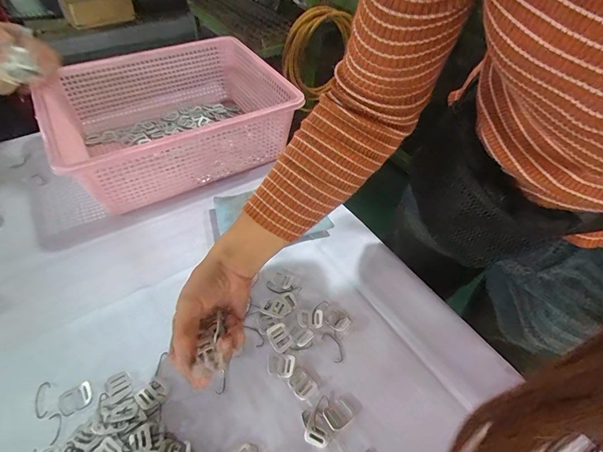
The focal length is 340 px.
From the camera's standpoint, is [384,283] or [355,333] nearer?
[355,333]

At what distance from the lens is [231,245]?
33.5 centimetres

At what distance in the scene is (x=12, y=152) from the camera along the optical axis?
0.630 m

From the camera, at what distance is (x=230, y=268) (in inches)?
13.14

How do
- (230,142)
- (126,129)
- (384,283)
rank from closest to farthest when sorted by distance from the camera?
(384,283) → (230,142) → (126,129)

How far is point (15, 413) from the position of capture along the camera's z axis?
1.172 feet

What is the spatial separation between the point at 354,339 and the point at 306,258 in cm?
13.7

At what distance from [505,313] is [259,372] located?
32.9 centimetres

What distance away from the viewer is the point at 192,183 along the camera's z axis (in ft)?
1.886

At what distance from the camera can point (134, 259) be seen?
0.488m

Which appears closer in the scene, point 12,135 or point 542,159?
point 542,159

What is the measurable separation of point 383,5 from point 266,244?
22.4cm

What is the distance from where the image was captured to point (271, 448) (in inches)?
13.60

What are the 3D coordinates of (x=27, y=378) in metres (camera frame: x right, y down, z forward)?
(-0.303, 0.169, 0.377)

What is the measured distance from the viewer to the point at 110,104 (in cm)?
66.6

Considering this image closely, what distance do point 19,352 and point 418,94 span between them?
51.3cm

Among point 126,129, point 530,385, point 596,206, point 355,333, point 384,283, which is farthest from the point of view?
point 126,129

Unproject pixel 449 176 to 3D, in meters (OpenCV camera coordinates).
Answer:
(0.169, -0.057, 0.390)

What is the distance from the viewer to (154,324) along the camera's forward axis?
0.428 meters

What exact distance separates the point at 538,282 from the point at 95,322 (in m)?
0.531

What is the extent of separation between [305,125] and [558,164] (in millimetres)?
229

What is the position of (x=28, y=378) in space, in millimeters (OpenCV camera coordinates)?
(-302, 169, 377)

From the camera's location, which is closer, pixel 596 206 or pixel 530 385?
pixel 530 385
